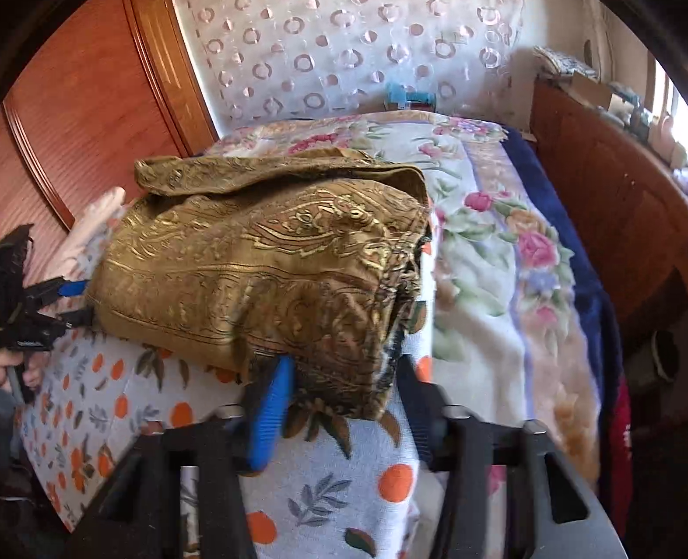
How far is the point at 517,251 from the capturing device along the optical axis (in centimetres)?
51.7

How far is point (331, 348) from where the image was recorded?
0.11m

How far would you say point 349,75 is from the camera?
1.46 meters

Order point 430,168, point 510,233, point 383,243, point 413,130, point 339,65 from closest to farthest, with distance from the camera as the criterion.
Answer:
point 383,243 → point 510,233 → point 430,168 → point 413,130 → point 339,65

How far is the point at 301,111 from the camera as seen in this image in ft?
5.66

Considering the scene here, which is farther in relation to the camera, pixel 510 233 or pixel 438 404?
pixel 510 233

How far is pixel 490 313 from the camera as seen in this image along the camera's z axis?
429mm

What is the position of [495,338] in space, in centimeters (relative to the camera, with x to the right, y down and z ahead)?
(25.4, 9.5, 39.9)

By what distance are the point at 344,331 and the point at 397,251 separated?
45 mm

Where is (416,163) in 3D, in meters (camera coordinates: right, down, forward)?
(0.225, -0.366, 0.777)

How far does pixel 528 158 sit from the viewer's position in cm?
75.5

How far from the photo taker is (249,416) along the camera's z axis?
72 mm

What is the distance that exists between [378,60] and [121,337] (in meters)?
1.93

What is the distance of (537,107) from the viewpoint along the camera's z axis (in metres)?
1.18

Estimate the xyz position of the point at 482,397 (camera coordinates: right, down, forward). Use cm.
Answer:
(21.0, 17.6, 34.6)

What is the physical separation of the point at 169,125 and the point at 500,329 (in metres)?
1.50

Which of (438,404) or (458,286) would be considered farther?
(458,286)

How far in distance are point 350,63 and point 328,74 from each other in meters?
0.17

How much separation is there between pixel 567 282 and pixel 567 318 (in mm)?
97

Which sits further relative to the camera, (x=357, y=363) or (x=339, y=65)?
(x=339, y=65)

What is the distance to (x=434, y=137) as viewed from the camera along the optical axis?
2.943 ft

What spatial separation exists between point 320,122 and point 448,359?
118.2 centimetres

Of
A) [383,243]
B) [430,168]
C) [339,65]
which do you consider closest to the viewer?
[383,243]
